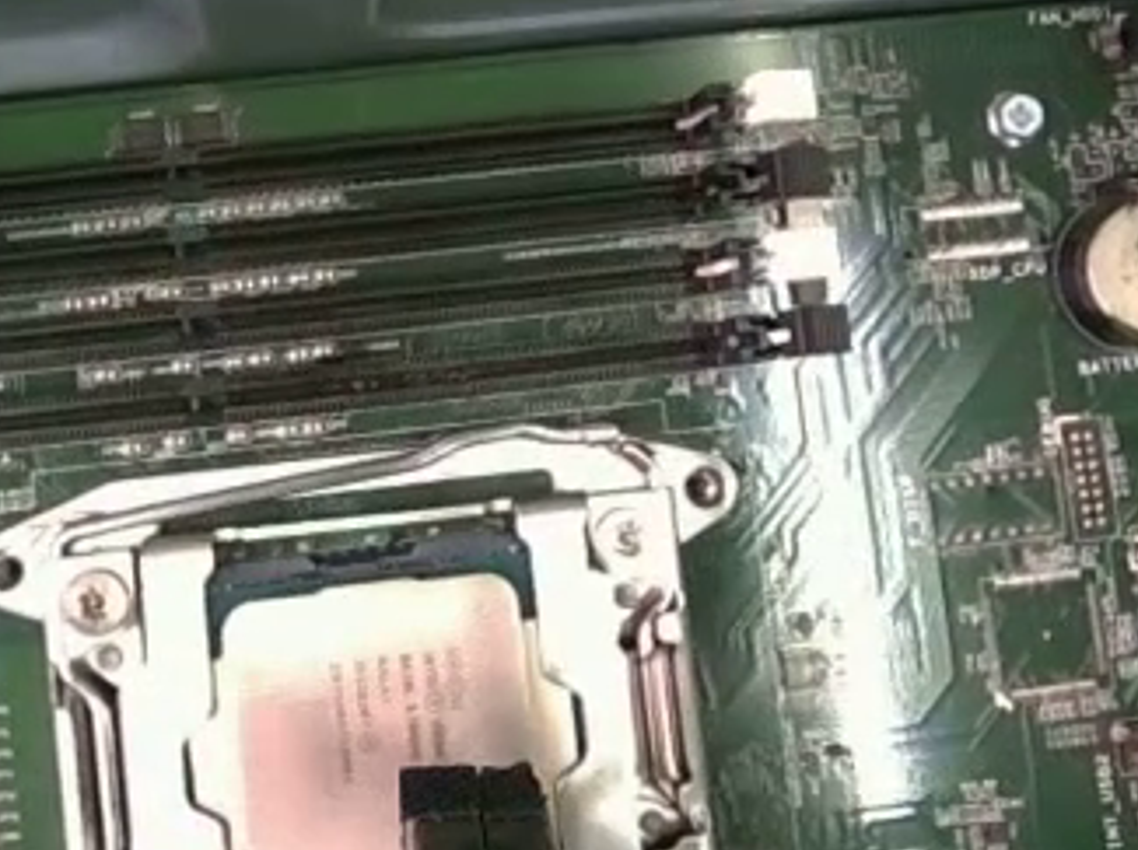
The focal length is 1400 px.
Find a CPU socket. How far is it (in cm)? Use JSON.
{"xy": [295, 631], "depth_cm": 17.6}
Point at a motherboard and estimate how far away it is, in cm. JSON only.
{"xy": [908, 348], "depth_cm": 19.3}
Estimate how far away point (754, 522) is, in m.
0.190
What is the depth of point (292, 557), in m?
0.181
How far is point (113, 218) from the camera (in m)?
0.187
